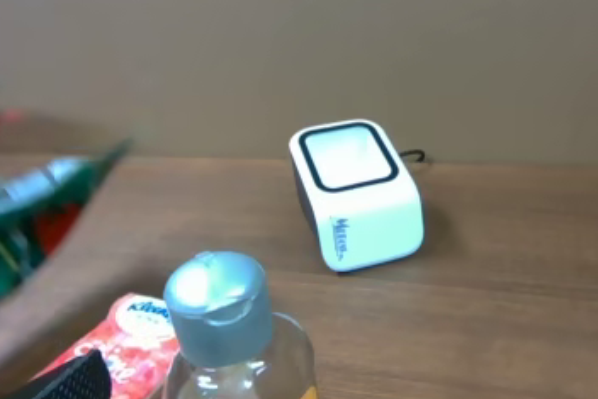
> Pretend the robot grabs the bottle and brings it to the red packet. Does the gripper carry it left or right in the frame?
left
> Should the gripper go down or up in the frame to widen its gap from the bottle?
up
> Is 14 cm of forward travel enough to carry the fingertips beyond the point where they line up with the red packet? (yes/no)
Yes
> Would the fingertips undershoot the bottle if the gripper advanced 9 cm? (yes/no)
No
